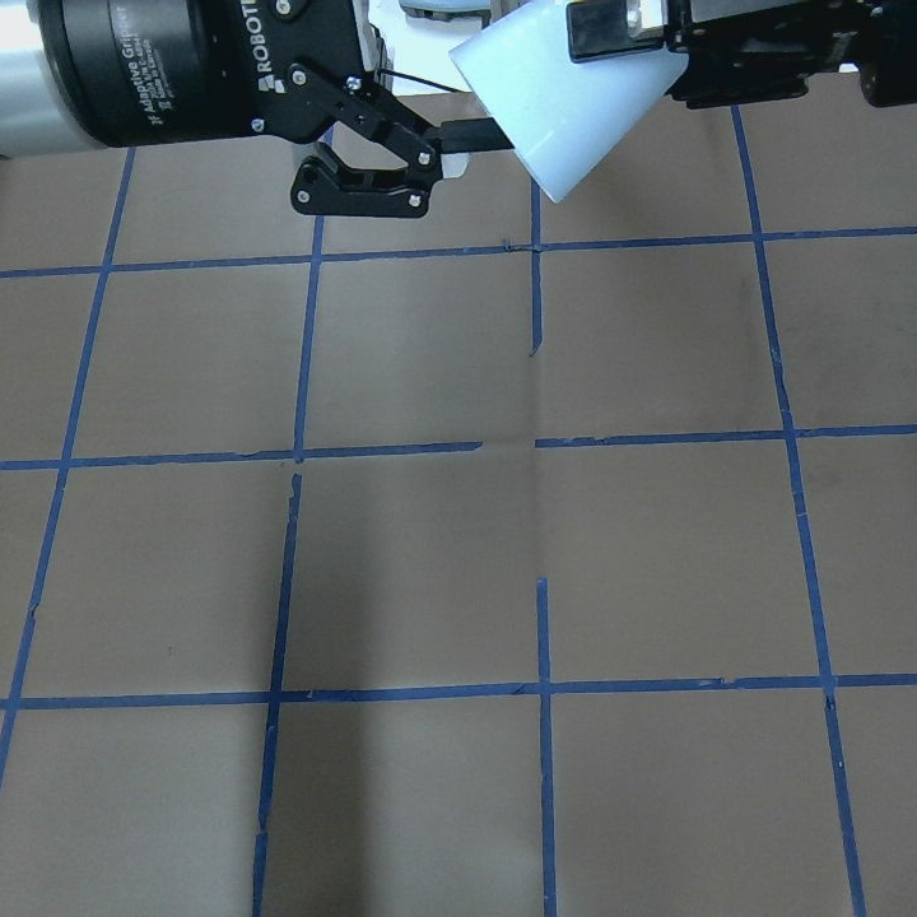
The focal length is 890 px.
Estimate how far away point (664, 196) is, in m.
1.00
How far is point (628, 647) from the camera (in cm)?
79.6
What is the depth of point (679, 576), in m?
0.82
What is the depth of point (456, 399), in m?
0.91
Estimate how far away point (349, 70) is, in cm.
35.3
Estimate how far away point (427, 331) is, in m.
0.94
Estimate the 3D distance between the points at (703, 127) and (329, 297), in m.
0.48
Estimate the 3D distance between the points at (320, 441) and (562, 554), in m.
0.27
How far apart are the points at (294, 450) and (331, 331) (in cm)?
13.9
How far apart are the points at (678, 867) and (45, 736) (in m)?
0.56
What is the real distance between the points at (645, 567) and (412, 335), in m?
0.35
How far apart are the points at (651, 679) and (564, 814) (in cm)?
13.5
